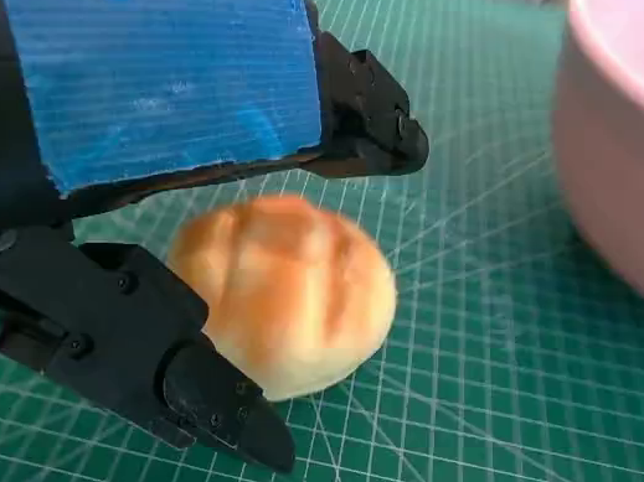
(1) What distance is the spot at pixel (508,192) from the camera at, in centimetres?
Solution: I'd estimate 24.2 centimetres.
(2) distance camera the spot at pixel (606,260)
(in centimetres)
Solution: 18.4 centimetres from the camera.
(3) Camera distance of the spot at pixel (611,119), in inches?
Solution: About 5.6 inches.
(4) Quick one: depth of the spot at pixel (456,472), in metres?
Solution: Looks like 0.154 metres.
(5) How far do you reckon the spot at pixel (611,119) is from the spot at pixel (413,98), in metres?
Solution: Estimated: 0.158 metres.
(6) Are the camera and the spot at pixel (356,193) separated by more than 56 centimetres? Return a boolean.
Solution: false
